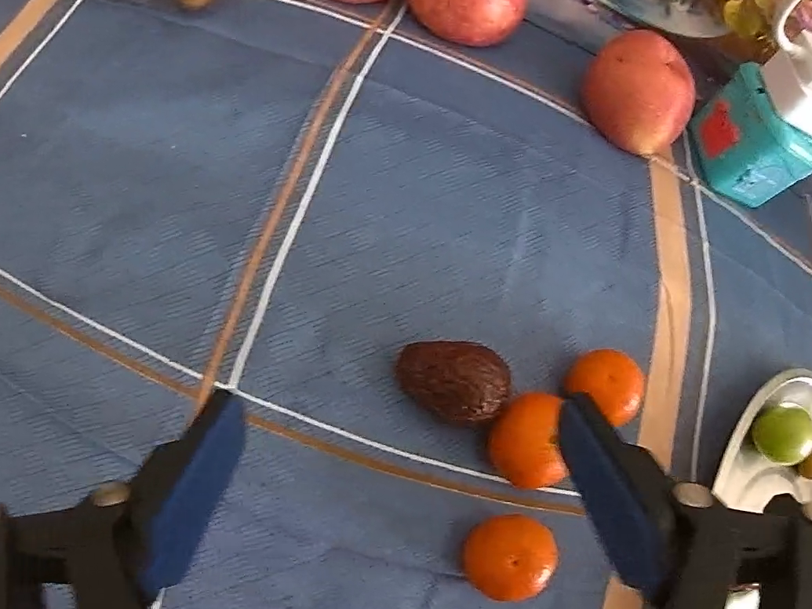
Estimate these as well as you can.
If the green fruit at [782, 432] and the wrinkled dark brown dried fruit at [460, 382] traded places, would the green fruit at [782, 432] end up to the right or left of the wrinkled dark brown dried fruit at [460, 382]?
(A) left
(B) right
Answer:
(A) left
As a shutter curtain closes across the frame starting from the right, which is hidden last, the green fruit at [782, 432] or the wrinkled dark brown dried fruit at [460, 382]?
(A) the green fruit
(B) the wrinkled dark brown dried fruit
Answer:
(B) the wrinkled dark brown dried fruit
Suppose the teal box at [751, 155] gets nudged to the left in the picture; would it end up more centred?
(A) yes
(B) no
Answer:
(A) yes
